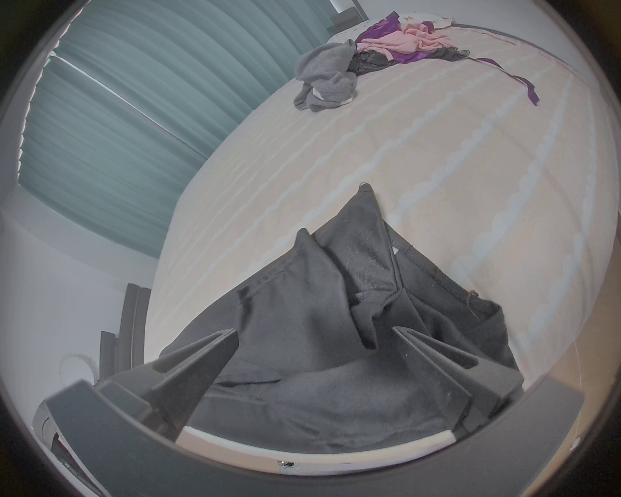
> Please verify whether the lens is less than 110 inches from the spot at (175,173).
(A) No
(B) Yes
B
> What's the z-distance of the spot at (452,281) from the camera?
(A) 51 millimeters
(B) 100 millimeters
B
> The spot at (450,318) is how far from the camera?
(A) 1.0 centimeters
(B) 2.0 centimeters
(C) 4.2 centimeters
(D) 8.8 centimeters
D
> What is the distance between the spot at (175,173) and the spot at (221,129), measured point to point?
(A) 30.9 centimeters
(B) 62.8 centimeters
B
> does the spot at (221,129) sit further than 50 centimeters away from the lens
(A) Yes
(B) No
A
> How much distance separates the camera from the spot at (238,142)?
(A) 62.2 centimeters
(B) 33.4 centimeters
A
